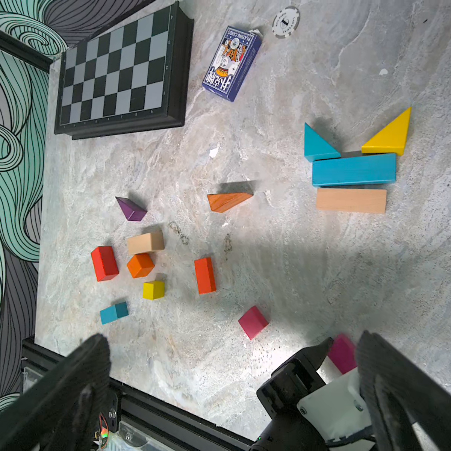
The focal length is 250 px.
<question>If air were blown at the teal wedge at pixel x=317, y=141 from the photo's middle outward, which way would the teal wedge at pixel x=317, y=141 be pushed, right or left?</question>
<answer>Right</answer>
<question>If someone behind the camera can't find the teal cuboid at pixel x=353, y=170, should I say check to the right or left of the pink cube at pixel x=253, y=322?</question>
<answer>Right</answer>
<question>Is a small rightward camera yaw a good way to centre the yellow wedge at pixel x=388, y=137?</question>
<answer>Yes</answer>
